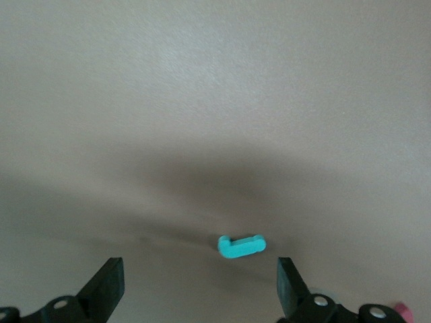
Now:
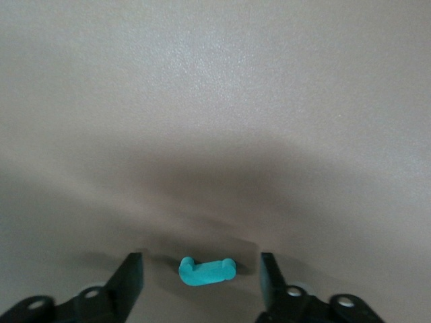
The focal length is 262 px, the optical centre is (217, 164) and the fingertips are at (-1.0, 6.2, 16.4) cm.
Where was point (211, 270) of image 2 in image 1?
[245, 245]
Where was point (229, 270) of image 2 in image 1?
[260, 244]
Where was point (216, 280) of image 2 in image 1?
[250, 252]
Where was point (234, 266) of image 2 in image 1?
[263, 240]
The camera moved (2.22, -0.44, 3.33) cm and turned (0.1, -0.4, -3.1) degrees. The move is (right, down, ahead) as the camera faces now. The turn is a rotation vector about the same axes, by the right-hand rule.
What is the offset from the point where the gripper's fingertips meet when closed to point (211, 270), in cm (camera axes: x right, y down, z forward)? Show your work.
In image 1: (245, 245)
Lens distortion: small
Without the rotation = (245, 245) rotated by (-0.1, 0.4, 3.1) degrees = (242, 247)
Shift in x = 242 - 211 = 31 px
Pixels from centre = 242 - 217 = 25 px
Depth = (focal length · move right - pixels from centre · move ahead) / shift = (262 · 2.22 - 25 · 3.33) / 31 = (581.64 - 83.25) / 31 = 498.39 / 31 = 16.1 cm
Right of the camera = (x - centre x) · depth / focal length = (211 - 217) · 16.1 / 262 = -0.4 cm
Down from the camera = (y - centre y) · depth / focal length = (270 - 164) · 16.1 / 262 = 6.5 cm
From the fingertips = (right, down, depth) - fingertips = (-0.4, 6.5, 16.1) - (-1.0, 6.2, 16.4) = (0.6, 0.3, -0.3) cm
Would closing now pinch that exact spot? yes
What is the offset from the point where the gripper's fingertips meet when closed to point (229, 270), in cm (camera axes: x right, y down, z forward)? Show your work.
In image 1: (260, 244)
Lens distortion: small
Without the rotation = (260, 244) rotated by (-0.1, 0.4, 3.1) degrees = (257, 247)
Shift in x = 257 - 229 = 28 px
Pixels from centre = 257 - 217 = 40 px
Depth = (focal length · move right - pixels from centre · move ahead) / shift = (262 · 2.22 - 40 · 3.33) / 28 = (581.64 - 133.2) / 28 = 448.44 / 28 = 16.0 cm
Right of the camera = (x - centre x) · depth / focal length = (229 - 217) · 16.0 / 262 = 0.7 cm
Down from the camera = (y - centre y) · depth / focal length = (270 - 164) · 16.0 / 262 = 6.5 cm
From the fingertips = (right, down, depth) - fingertips = (0.7, 6.5, 16.0) - (-1.0, 6.2, 16.4) = (1.7, 0.3, -0.4) cm
Would closing now pinch that exact spot? yes
